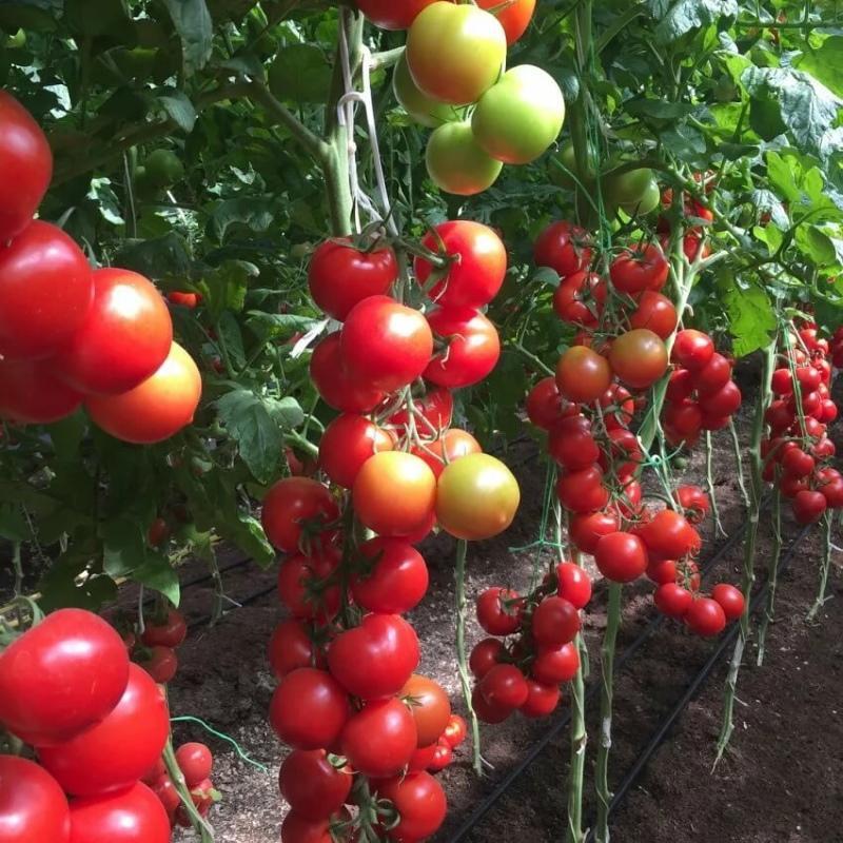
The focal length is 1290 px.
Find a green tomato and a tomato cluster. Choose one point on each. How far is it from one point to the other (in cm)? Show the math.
Green tomato: pixel (520, 115), depth: about 83.5 cm
Tomato cluster: pixel (528, 646), depth: about 159.5 cm
Offset in the image plane: about 48.1 cm
Depth offset = 159.5 - 83.5 = 76.0 cm
Total distance = sqrt(offset in the image plane^2 + depth offset^2) = sqrt(48.1^2 + 76.0^2) = 89.9 cm
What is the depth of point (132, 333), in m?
0.73
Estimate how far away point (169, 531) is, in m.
1.35
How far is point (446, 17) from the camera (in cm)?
80.9
